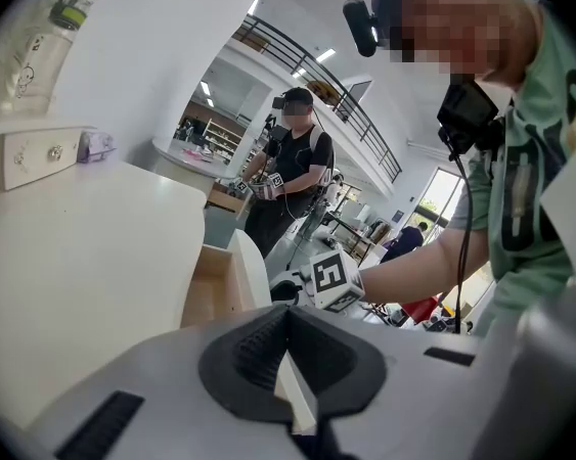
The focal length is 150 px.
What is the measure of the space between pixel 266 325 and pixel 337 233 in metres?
4.17

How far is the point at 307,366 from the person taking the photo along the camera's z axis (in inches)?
2.99

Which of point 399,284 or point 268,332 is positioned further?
point 399,284

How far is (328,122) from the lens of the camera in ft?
10.99

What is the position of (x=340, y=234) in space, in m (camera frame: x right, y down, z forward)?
(1.389, 0.122, 4.005)

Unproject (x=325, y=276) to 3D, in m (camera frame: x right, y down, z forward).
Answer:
(0.059, 0.073, 0.233)

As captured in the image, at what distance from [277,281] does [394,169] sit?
6761 millimetres

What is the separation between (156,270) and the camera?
13.2 centimetres

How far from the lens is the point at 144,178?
0.27m

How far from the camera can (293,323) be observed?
0.302ft

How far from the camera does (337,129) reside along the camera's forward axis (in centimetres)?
351.3

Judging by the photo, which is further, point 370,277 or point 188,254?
point 370,277

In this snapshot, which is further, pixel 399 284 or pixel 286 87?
pixel 286 87

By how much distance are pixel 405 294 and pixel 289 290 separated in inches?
9.50

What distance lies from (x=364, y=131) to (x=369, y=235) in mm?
3429

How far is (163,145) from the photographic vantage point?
0.67 metres

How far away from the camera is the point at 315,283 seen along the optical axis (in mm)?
239

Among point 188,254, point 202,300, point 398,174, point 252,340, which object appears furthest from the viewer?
point 398,174

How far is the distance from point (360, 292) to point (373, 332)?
0.19 meters

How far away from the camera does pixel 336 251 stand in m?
0.24

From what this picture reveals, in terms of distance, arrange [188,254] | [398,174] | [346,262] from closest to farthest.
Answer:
[188,254]
[346,262]
[398,174]

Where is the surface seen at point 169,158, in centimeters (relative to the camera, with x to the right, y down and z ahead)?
(-58.1, -35.3, 60.8)

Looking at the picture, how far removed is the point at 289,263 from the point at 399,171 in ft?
19.86
